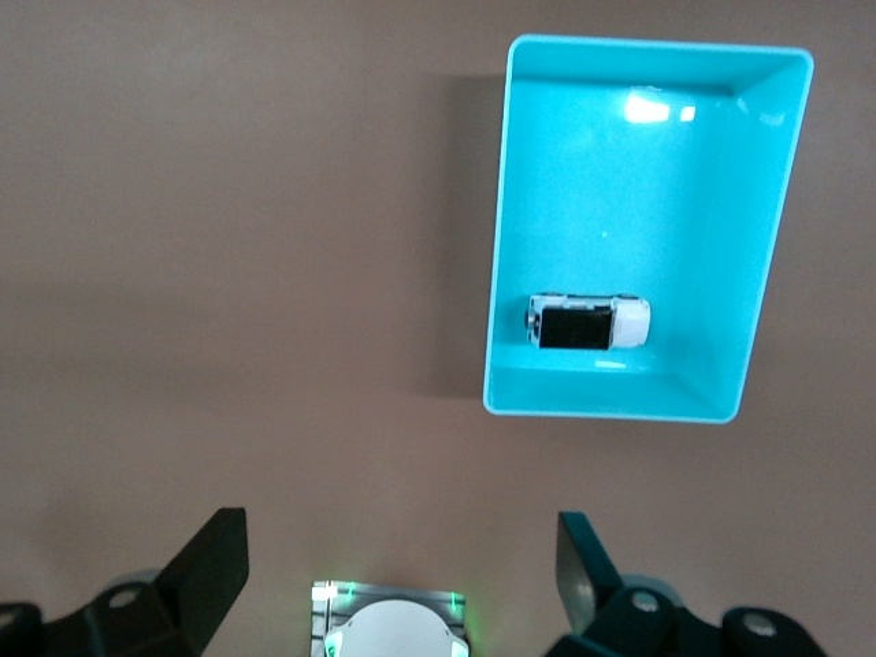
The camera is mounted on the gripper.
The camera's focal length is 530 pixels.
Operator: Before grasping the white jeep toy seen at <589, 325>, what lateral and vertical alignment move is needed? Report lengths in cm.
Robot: 15.8 right, then 2.4 up
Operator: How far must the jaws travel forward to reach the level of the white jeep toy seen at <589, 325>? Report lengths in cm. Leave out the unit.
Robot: 35.6
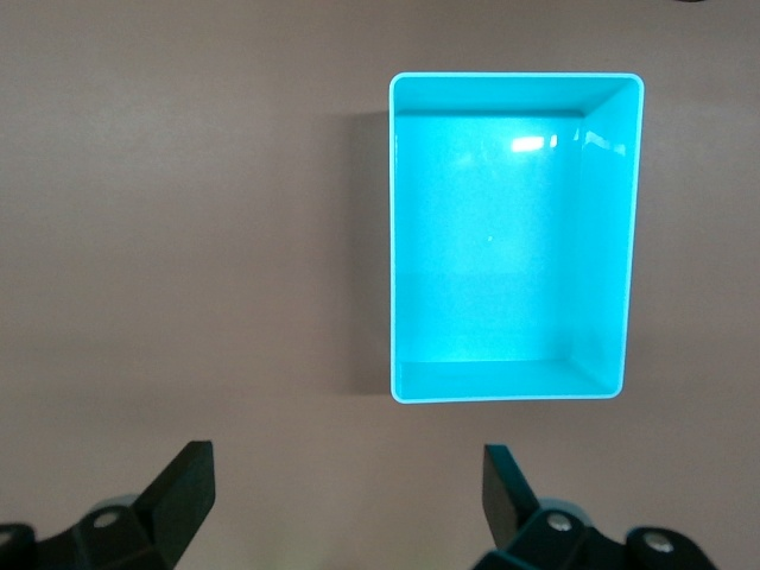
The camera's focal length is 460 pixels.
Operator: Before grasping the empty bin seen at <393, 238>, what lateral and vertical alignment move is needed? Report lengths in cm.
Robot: 2.5 right, then 7.3 up
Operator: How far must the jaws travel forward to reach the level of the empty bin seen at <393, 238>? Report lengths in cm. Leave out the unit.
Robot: 32.0
